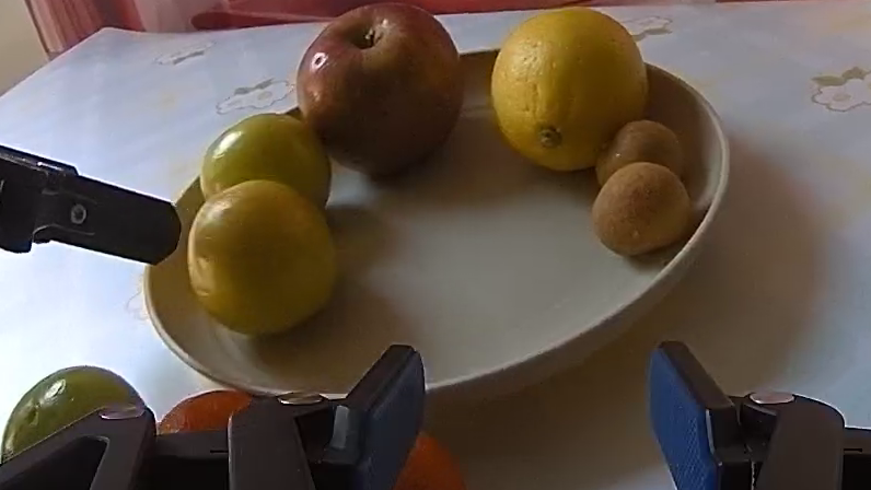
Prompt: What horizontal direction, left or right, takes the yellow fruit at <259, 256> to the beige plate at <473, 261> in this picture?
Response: right

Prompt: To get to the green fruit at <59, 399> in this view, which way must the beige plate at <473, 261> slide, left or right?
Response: left

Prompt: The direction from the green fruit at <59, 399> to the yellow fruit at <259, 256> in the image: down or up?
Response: up

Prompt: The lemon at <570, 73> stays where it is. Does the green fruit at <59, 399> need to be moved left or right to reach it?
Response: right

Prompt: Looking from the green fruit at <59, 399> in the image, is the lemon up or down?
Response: up

